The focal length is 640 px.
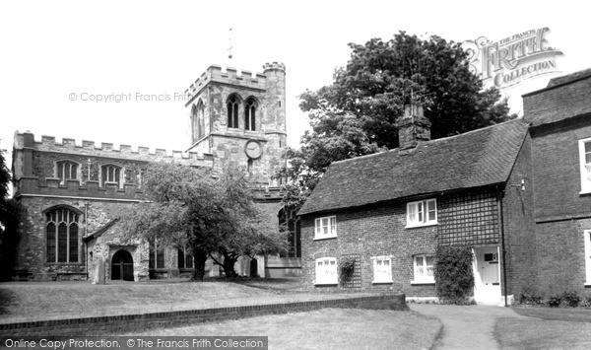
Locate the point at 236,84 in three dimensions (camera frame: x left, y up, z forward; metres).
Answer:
(6.17, 9.54, 67.50)

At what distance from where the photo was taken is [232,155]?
6588cm

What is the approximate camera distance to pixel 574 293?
2209cm

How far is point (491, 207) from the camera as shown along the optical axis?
23.8 metres

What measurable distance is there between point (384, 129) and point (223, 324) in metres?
28.4

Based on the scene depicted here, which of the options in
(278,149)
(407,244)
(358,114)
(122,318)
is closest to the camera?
(122,318)

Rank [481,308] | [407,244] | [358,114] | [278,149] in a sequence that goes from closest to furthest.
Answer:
1. [481,308]
2. [407,244]
3. [358,114]
4. [278,149]

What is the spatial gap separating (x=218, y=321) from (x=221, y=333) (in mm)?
1134

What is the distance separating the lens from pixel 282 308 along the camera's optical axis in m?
16.1

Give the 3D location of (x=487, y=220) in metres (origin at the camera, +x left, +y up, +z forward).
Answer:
(-7.12, -1.68, 23.83)

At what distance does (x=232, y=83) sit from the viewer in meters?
67.3

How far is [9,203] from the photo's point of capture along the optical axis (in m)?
44.0

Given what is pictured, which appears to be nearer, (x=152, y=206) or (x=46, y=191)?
(x=152, y=206)

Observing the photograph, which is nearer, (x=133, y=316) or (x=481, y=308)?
(x=133, y=316)

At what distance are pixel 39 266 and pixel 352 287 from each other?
2704cm

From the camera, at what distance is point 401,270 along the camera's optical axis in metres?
27.0

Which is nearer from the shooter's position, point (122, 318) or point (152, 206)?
point (122, 318)

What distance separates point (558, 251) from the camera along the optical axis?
2342cm

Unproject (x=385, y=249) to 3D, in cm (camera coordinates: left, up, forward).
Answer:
(-390, -324, 2773)

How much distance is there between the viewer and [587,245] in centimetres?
2236

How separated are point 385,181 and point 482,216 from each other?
6.07 metres

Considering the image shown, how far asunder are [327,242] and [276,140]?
38543 mm

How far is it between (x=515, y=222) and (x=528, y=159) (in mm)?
2653
